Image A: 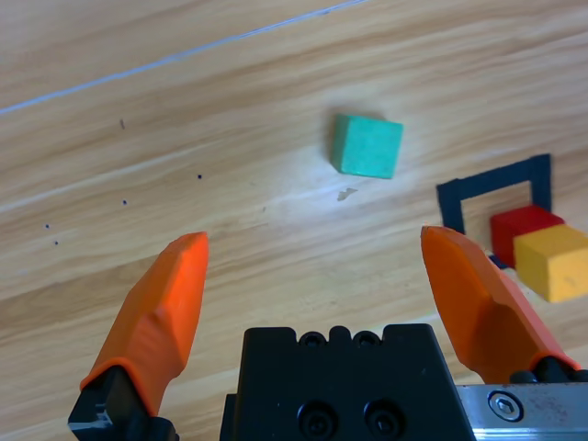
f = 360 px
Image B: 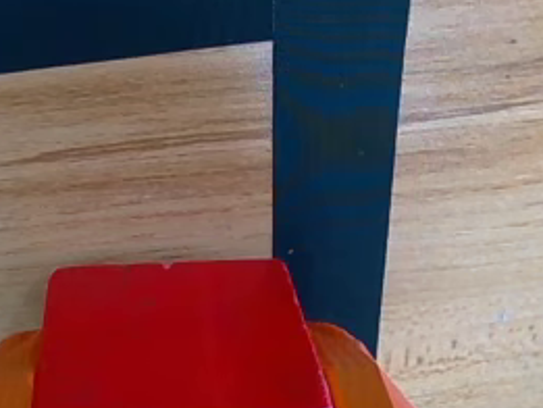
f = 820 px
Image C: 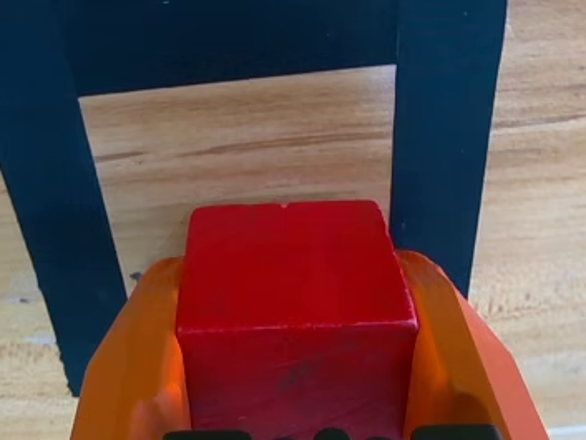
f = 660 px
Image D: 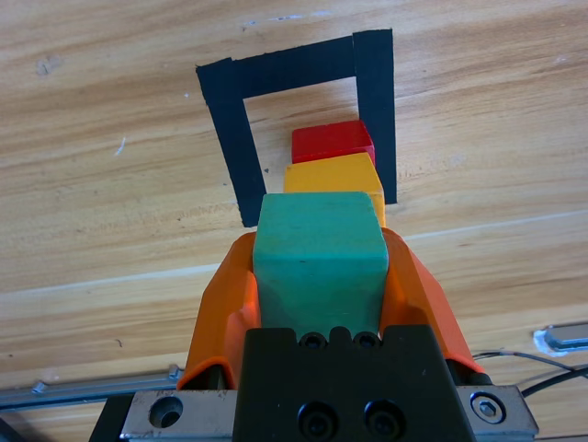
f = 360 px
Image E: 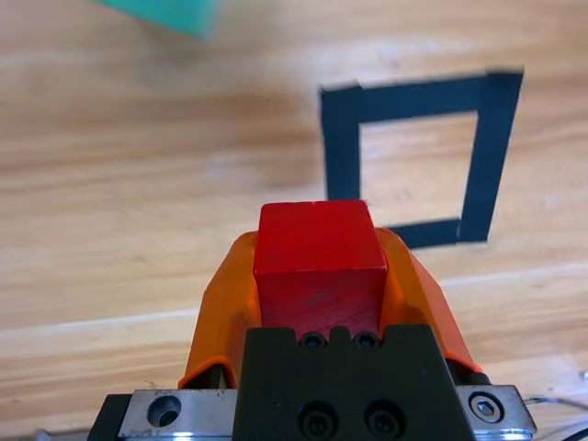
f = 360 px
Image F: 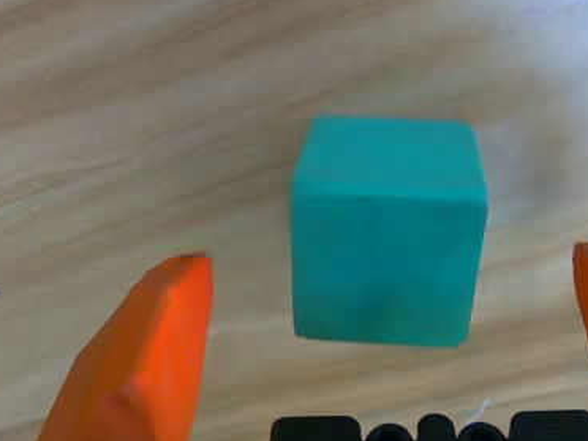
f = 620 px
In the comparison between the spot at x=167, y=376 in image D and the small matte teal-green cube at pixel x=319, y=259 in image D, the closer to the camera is the small matte teal-green cube at pixel x=319, y=259 in image D.
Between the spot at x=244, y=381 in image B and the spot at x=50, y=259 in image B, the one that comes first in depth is the spot at x=244, y=381 in image B.
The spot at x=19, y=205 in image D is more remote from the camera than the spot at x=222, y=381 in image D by 15 centimeters.
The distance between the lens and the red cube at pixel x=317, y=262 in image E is 11 centimeters.
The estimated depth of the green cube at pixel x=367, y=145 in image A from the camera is 25 centimeters.
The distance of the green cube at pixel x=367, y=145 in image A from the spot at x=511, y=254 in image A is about 16 centimeters.
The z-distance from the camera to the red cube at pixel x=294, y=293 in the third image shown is 11 centimeters.
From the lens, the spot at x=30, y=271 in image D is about 27 centimeters away.
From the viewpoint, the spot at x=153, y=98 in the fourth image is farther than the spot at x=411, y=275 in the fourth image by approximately 9 centimeters.
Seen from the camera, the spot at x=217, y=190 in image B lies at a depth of 14 centimeters.
